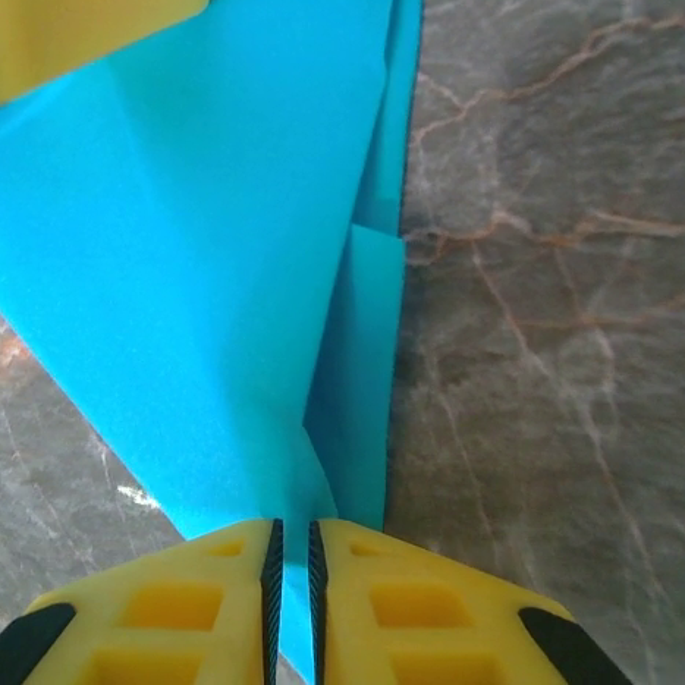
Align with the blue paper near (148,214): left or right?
From what I can see, left.

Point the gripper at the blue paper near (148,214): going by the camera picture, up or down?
Needs to go up.

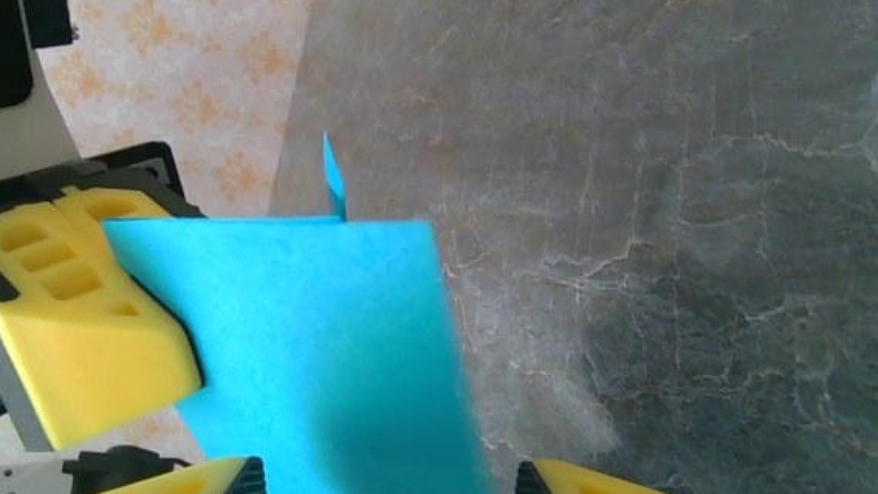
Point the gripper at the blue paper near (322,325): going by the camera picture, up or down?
Needs to go up.

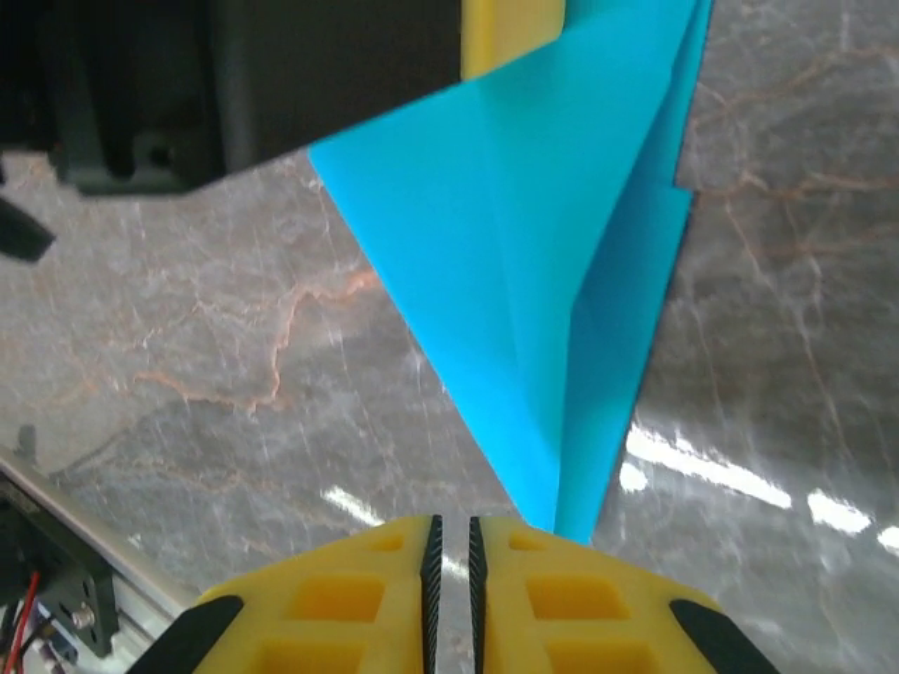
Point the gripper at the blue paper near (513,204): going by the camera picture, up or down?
Needs to go up.

